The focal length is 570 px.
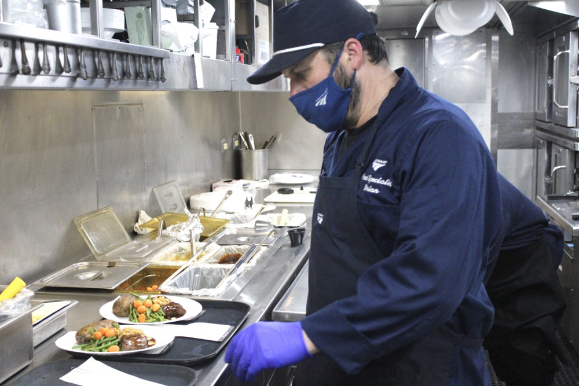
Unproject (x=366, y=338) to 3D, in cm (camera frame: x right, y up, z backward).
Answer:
(14, -27, -107)

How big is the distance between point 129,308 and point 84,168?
2.96ft

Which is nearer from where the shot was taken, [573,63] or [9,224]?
[9,224]

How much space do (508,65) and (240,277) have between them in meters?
4.43

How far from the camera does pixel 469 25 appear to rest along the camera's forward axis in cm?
366

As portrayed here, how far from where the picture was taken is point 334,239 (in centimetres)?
130

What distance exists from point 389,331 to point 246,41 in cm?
247

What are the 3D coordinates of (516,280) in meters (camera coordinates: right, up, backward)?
(0.94, -0.37, -2.36)

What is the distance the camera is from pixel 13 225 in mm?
1954

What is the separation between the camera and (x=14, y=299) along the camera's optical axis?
138cm

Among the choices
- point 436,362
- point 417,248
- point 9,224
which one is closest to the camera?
point 417,248

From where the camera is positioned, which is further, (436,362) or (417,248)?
(436,362)

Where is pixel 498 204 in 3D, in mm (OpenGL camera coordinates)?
(427, -24, -1164)

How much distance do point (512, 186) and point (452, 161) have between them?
133 cm

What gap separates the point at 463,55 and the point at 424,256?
14.9 ft

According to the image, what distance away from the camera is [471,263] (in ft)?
3.52

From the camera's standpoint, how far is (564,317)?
11.6 ft

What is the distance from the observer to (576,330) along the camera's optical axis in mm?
3291

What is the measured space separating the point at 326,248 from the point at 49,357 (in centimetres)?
79

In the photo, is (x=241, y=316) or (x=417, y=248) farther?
(x=241, y=316)

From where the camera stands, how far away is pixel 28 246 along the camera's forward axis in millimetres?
2041

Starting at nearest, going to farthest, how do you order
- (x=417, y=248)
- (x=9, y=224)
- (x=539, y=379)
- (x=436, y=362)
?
(x=417, y=248) < (x=436, y=362) < (x=9, y=224) < (x=539, y=379)

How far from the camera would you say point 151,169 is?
2996 millimetres
